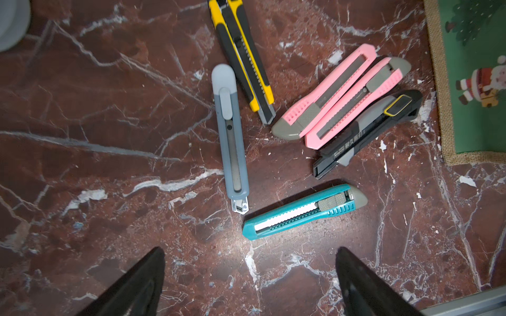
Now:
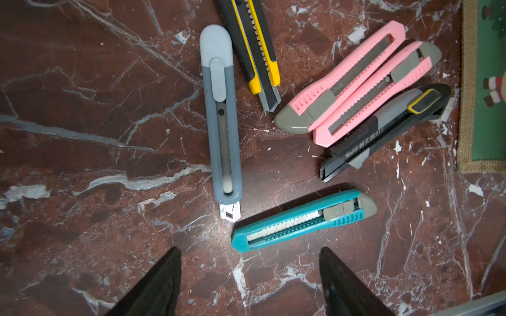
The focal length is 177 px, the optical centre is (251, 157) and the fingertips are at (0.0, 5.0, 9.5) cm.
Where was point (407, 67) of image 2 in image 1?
[380, 78]
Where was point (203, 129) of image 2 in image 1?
[216, 142]
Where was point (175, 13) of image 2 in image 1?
[193, 58]
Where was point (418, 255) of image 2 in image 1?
[416, 244]
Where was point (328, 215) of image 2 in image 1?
[322, 206]
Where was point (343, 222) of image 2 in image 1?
[337, 213]
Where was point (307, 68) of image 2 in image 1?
[296, 87]
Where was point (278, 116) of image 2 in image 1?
[274, 127]
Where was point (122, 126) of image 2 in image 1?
[157, 142]
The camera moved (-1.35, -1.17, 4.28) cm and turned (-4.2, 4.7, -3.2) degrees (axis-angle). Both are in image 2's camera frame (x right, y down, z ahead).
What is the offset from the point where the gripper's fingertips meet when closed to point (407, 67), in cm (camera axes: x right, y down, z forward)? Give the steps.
Match in image 1: (380, 78)
Lens distortion: small
With the camera's turn undone = (380, 78) rotated by (4.2, -4.7, 3.2) degrees = (367, 74)
Disparity in x = 367 - 407 = -40 px
Pixels from centre = 367 - 251 = 116 px
Depth = (focal length * move right - pixels from centre * move ahead) / disparity = (177 * (-1.35) - 116 * 4.28) / (-40) = (-238.95 - 496.48) / (-40) = -735.43 / (-40) = 18.4 cm
Right of the camera ~ 16.2 cm
Down from the camera ~ -8.8 cm
Offset = (right, down, depth) - fingertips = (16.2, -8.8, 18.4) - (0.0, 5.0, 9.5) = (16.2, -13.8, 8.9) cm
Between the fingers? no
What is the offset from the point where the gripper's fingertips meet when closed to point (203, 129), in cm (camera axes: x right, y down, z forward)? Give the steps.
Match in image 1: (216, 142)
Lens distortion: small
With the camera's turn undone = (216, 142) rotated by (4.2, -4.7, 3.2) degrees = (202, 126)
Disparity in y = 126 - 129 = -3 px, too small to triangulate
Depth by eye ~ 16.9 cm
Right of the camera ~ -4.7 cm
Down from the camera ~ -2.4 cm
Offset = (right, down, depth) - fingertips = (-4.7, -2.4, 16.9) - (0.0, 5.0, 9.5) = (-4.7, -7.4, 7.4) cm
Between the fingers? no
